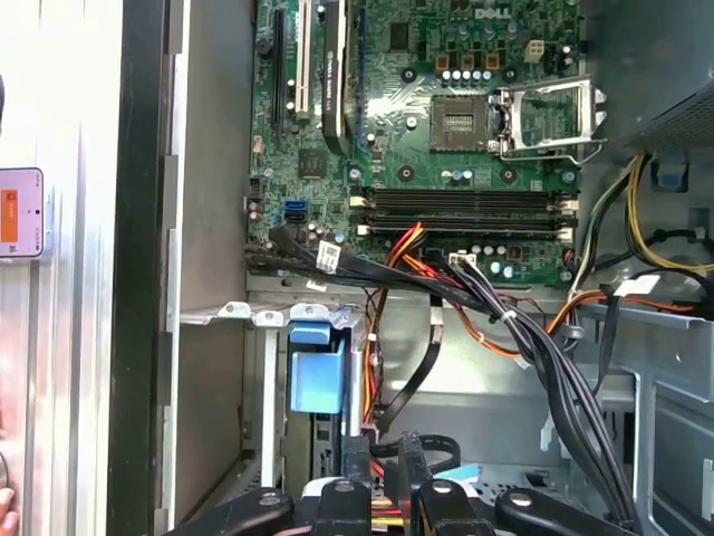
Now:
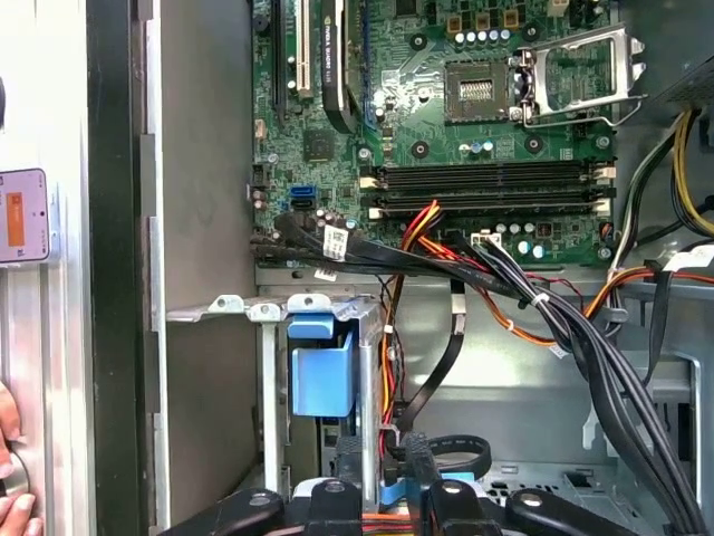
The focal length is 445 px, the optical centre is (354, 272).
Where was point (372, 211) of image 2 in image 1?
[360, 228]
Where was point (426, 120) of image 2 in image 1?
[413, 146]
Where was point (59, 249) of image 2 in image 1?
[52, 247]
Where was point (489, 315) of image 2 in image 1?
[462, 327]
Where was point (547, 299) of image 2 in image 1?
[514, 316]
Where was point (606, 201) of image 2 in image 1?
[569, 230]
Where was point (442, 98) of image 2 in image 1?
[428, 128]
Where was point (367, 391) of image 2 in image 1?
[356, 393]
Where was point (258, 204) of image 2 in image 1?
[253, 215]
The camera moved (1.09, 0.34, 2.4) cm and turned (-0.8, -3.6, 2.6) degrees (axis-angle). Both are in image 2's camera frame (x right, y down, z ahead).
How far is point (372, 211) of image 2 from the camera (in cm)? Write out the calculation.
Same point in image 1: (360, 228)
Lens distortion: small
With the camera's turn undone = (360, 228) rotated by (0.8, 3.6, -2.6) degrees = (386, 221)
Parallax in x = 386 - 372 = 14 px
Pixels from centre = 386 - 354 = 32 px
Depth = (focal length * move right - pixels from centre * move ahead) / parallax = (445 * 1.09 - 32 * 2.4) / 14 = (485.05 - 76.8) / 14 = 408.25 / 14 = 29.2 cm
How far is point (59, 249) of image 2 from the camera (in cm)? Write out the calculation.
Same point in image 1: (52, 247)
Lens distortion: small
With the camera's turn undone = (52, 247) rotated by (0.8, 3.6, -2.6) degrees = (90, 254)
Parallax in x = 90 - 59 = 31 px
Pixels from centre = 90 - 354 = -264 px
Depth = (focal length * move right - pixels from centre * move ahead) / parallax = (445 * 1.09 - (-264) * 2.4) / 31 = (485.05 - (-633.6)) / 31 = 1118.65 / 31 = 36.1 cm
